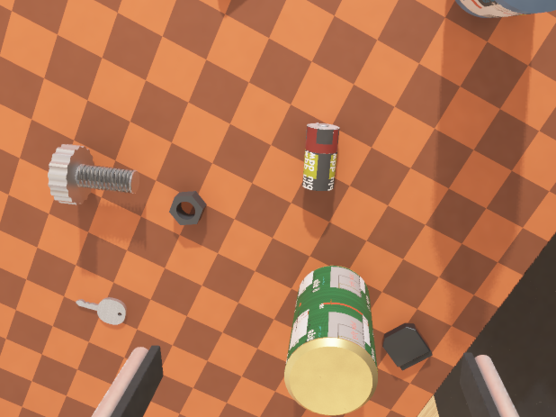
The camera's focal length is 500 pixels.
Relative to the camera, the bolt at pixel (83, 176) sits at a depth of 39.9cm.
The nut at pixel (181, 213) lies roughly 32.3cm from the fingertips.
The side-to-side move that centers the gripper on the plug at pixel (406, 346) is 7.7cm to the right.
The lateral correction needed for the key at pixel (107, 310) is to the left.
Lining up the fingers on the point at (390, 388) means moving them 6.6cm to the right and 24.4cm down.
